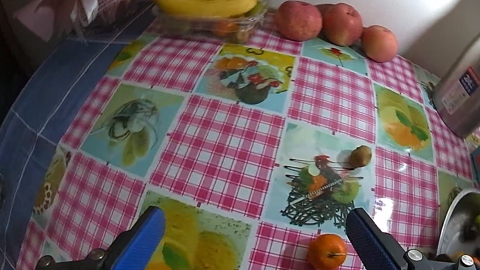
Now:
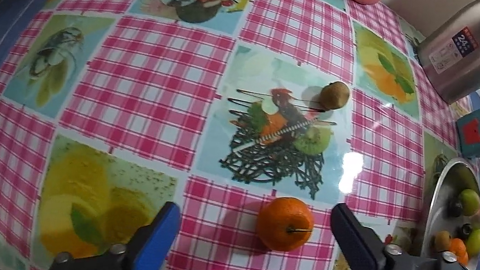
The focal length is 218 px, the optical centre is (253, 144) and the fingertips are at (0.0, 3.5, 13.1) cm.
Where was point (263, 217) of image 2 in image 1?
[312, 248]
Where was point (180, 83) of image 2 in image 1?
[248, 155]
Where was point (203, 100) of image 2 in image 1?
[266, 168]
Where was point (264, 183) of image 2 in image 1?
[312, 225]
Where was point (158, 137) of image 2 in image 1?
[236, 195]
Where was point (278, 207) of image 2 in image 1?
[321, 240]
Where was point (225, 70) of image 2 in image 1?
[280, 144]
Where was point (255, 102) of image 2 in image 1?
[303, 167]
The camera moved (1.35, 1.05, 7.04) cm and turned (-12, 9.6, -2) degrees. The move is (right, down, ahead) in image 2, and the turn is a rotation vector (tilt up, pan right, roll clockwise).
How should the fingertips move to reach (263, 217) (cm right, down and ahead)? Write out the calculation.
Same point in image 1: (312, 248)
Lens distortion: too large to triangulate
Estimated depth ≈ 13.3 cm
Right of the camera ≈ 0.6 cm
Down from the camera ≈ 4.7 cm
Offset = (right, down, depth) − fingertips = (0.6, 4.7, 13.3) − (0.0, 3.5, 13.1) = (0.6, 1.2, 0.2) cm
If I closed now, would that point be between the fingertips? maybe
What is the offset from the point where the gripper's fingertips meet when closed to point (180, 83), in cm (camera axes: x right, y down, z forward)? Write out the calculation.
Same point in image 1: (248, 155)
Lens distortion: too large to triangulate
Estimated depth ≈ 16.5 cm
Right of the camera ≈ -5.9 cm
Down from the camera ≈ -4.9 cm
Offset = (right, down, depth) − fingertips = (-5.9, -4.9, 16.5) − (0.0, 3.5, 13.1) = (-5.9, -8.4, 3.4) cm
If I closed now, would that point be between the fingertips? no
